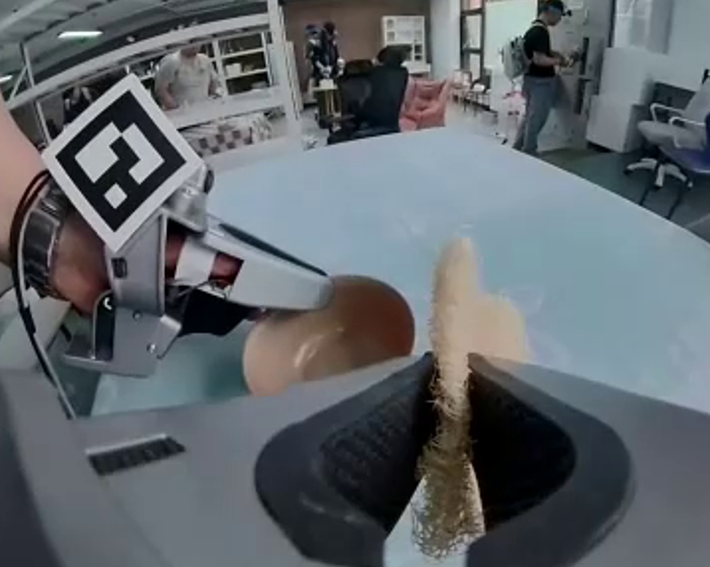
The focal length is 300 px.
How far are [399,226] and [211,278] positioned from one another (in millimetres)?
243

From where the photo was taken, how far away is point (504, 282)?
0.267 m

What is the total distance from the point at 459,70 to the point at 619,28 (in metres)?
3.617

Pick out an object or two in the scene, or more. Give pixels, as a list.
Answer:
- sponge [451, 296]

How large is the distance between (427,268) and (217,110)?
1612mm

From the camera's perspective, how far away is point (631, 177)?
5.040 feet

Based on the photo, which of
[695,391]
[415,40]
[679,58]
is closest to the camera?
[695,391]

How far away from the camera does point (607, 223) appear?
0.928 ft

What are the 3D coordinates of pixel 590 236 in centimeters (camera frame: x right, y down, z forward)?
(27.2, -4.3, 27.6)

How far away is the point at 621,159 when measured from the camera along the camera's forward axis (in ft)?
5.828

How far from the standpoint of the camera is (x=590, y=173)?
5.824 ft

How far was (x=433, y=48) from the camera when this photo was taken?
15.211 feet

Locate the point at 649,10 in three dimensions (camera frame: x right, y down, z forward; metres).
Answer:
(2.381, -2.268, 0.987)

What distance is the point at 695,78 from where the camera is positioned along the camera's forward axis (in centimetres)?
103.8

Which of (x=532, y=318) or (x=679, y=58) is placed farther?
(x=679, y=58)

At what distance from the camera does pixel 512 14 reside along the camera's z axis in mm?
3005

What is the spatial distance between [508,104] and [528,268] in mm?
4642

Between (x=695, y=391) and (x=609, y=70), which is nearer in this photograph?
(x=695, y=391)
